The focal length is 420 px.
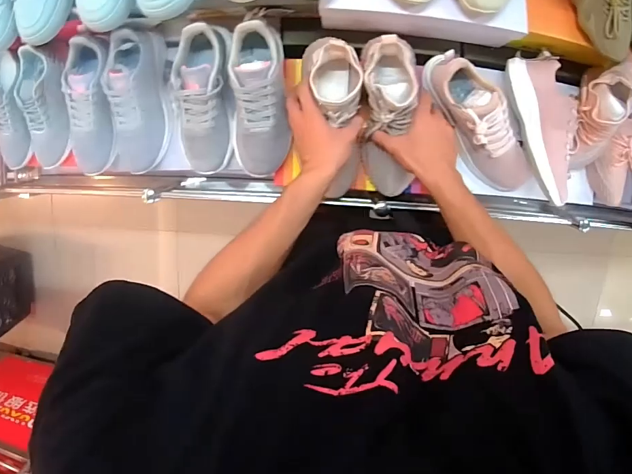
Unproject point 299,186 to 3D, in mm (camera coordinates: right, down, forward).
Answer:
(-20, -62, 516)

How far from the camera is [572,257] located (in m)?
1.38

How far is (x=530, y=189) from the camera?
678mm

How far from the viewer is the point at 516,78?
21.61 inches

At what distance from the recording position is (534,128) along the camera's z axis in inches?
21.92

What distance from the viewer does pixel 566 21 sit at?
48.2cm

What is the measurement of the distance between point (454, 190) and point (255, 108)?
293 millimetres

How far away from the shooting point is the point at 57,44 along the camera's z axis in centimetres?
55.2

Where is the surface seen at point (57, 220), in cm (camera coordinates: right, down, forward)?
(-112.0, -7.1, 157.4)

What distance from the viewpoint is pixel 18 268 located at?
1420mm

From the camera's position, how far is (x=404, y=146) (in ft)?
1.75

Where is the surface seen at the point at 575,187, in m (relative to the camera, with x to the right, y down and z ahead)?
(0.472, -0.086, 0.650)

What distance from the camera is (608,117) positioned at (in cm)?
48.4

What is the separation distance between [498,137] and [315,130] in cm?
27.6

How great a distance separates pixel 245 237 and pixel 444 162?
0.871ft
